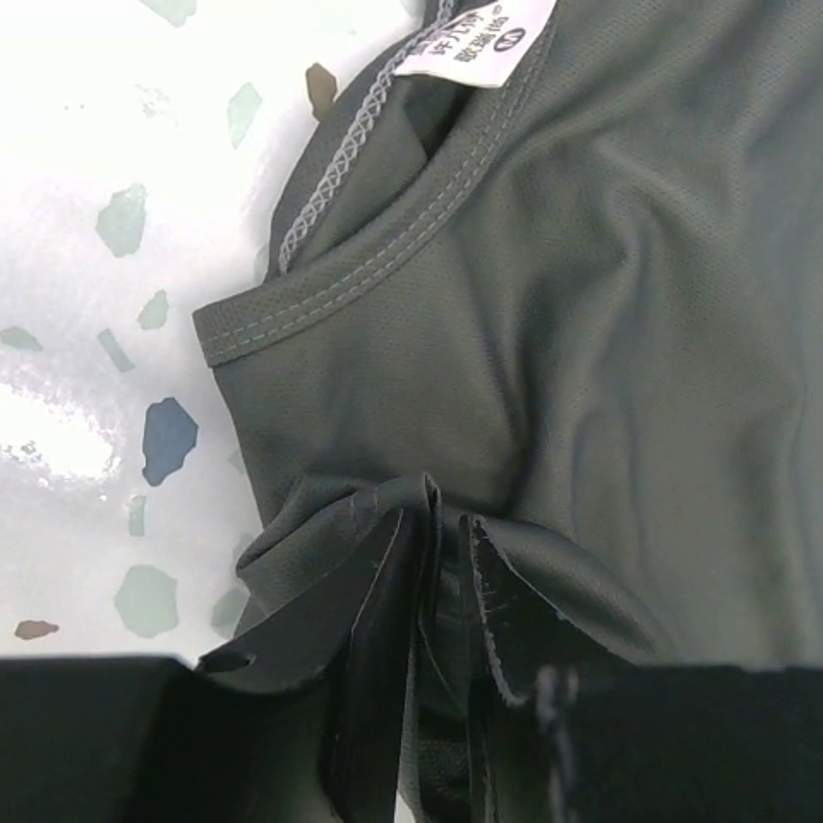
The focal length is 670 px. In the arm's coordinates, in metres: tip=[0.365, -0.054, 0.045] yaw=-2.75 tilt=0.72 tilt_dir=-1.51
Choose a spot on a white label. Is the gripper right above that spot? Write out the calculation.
White label: at (470, 35)
Going straight down, the gripper lands at: (435, 527)
Offset right in the image ≈ 0.013 m
Offset up in the image ≈ 0.109 m
Image right, in the arm's axes = (cos(yaw), sin(yaw)) = (cos(-2.75), sin(-2.75)) = (-0.924, -0.382)
Image up, in the arm's axes = (-sin(yaw), cos(yaw)) = (0.382, -0.924)
Move = offset right × image right + offset up × image up = 0.013 × (-0.924, -0.382) + 0.109 × (0.382, -0.924) = (0.030, -0.106) m
Goal = tip + move = (0.365, -0.054) + (0.030, -0.106) = (0.395, -0.160) m
Distance to move = √(0.030² + (-0.106)²) = 0.110 m
Lined up (within 0.02 m)? 0.110 ≥ 0.02, so no
